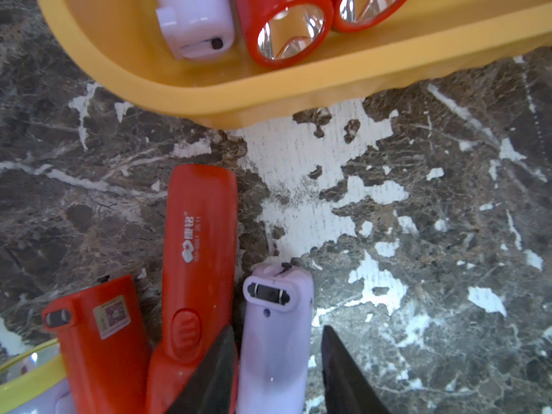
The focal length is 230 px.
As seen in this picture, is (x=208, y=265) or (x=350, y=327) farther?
(x=350, y=327)

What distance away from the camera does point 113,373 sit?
115 millimetres

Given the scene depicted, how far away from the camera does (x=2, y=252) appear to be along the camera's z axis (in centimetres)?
14.6

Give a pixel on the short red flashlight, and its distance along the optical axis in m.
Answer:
[100, 332], 0.114 m

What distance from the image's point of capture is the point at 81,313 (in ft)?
0.362

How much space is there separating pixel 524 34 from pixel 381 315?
0.137 m

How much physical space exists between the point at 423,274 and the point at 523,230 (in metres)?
0.068

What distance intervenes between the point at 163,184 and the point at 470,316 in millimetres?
208

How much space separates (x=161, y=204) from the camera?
0.145 metres

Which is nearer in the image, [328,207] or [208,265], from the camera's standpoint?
[208,265]

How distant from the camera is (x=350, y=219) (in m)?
0.145

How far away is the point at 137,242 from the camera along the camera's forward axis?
0.478ft

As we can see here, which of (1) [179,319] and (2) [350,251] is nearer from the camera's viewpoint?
(1) [179,319]

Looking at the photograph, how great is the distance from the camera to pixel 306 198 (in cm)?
14.5

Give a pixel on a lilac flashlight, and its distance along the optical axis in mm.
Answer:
[277,297], 109 mm

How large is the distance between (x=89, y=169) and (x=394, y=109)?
193mm

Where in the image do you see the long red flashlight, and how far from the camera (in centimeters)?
(200, 228), 10.8 centimeters

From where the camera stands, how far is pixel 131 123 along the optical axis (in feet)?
0.473

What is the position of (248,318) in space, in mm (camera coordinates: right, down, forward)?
(-14, 53, 118)

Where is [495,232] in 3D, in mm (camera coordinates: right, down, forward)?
(138, 15, 145)
